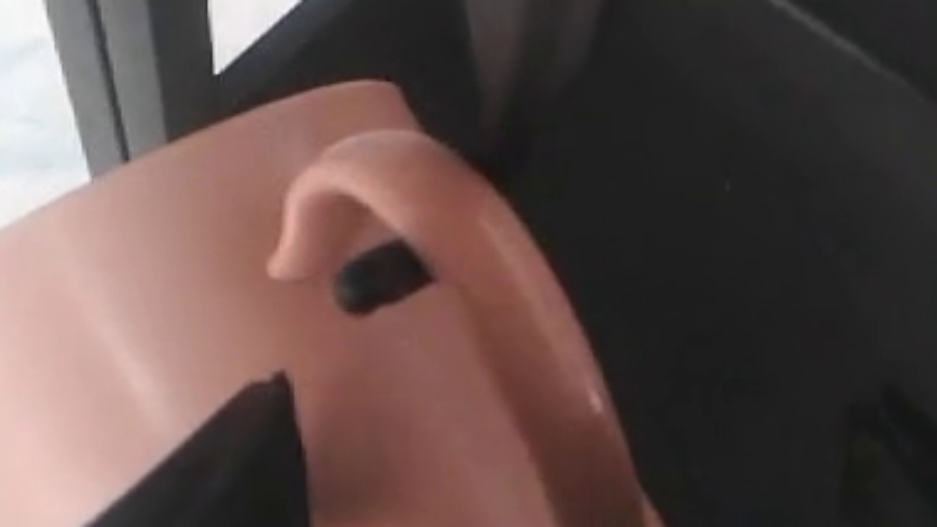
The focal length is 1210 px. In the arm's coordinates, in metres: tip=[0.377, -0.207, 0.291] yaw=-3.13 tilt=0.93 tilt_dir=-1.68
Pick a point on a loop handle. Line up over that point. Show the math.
Loop handle: at (552, 426)
Spot straight below the gripper: (576, 470)
Error right in the picture ~ -0.004 m
Error up in the picture ~ 0.001 m
Picture right, in the arm's axes = (cos(yaw), sin(yaw)) = (cos(-3.13), sin(-3.13)) = (-1.000, -0.012)
Picture up, in the arm's axes = (-sin(yaw), cos(yaw)) = (0.012, -1.000)
Move = error right * picture right + error up * picture up = -0.004 * (-1.000, -0.012) + 0.001 * (0.012, -1.000) = (0.004, -0.001) m
New position = tip + move = (0.377, -0.207) + (0.004, -0.001) = (0.381, -0.208) m
Distance to move = sqrt(0.004**2 + (-0.001)**2) = 0.004 m
Lined up before the move (within 0.02 m)? 0.004 < 0.02, so yes
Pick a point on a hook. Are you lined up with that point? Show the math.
Hook: at (379, 278)
Spot straight below the gripper: (576, 470)
Error right in the picture ~ -0.021 m
Error up in the picture ~ 0.014 m
Picture right, in the arm's axes = (cos(yaw), sin(yaw)) = (cos(-3.13), sin(-3.13)) = (-1.000, -0.012)
Picture up, in the arm's axes = (-sin(yaw), cos(yaw)) = (0.012, -1.000)
Move = error right * picture right + error up * picture up = -0.021 * (-1.000, -0.012) + 0.014 * (0.012, -1.000) = (0.021, -0.014) m
New position = tip + move = (0.377, -0.207) + (0.021, -0.014) = (0.398, -0.221) m
Distance to move = sqrt(0.021**2 + (-0.014)**2) = 0.025 m
Lined up (within 0.02 m)? 0.025 >= 0.02, so no
